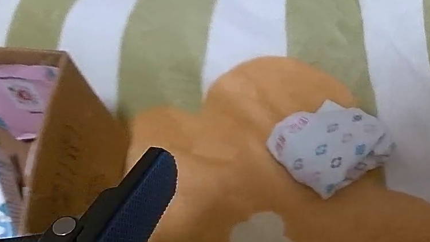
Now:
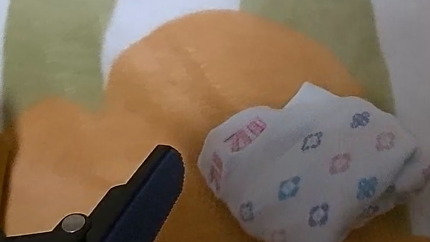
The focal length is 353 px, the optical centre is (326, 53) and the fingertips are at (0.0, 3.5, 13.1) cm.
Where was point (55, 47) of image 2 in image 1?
[163, 74]
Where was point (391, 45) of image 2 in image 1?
[378, 78]
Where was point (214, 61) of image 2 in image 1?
[273, 86]
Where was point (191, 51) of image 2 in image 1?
[258, 80]
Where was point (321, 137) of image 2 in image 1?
[337, 125]
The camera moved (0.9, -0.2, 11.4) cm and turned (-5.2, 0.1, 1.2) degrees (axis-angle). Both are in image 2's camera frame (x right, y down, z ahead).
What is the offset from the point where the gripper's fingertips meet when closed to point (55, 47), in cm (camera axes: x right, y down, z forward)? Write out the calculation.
Same point in image 1: (163, 74)
Lens distortion: too large to triangulate
Estimated depth ≈ 13.6 cm
Right of the camera ≈ -13.4 cm
Down from the camera ≈ -0.3 cm
Offset = (right, down, depth) - fingertips = (-13.4, -0.3, 13.6) - (0.0, 3.5, 13.1) = (-13.4, -3.8, 0.5) cm
Would the fingertips close on that exact spot? no
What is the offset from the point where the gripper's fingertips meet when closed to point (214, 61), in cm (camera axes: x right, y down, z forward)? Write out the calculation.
Same point in image 1: (273, 86)
Lens distortion: small
Corrected for the turn = (273, 86) rotated by (5.2, -0.1, -1.2) degrees = (273, 55)
Disparity in x = 273 - 214 = 59 px
Pixels from centre = 273 - 326 = -53 px
Depth = (focal length * move right - pixels from centre * move ahead) / disparity = (353 * 0.9 - (-53) * 11.4) / 59 = (317.7 - (-604.2)) / 59 = 921.9 / 59 = 15.6 cm
Right of the camera ≈ -5.1 cm
Down from the camera ≈ 0.4 cm
Offset = (right, down, depth) - fingertips = (-5.1, 0.4, 15.6) - (0.0, 3.5, 13.1) = (-5.1, -3.1, 2.5) cm
Would the fingertips close on that exact spot? no
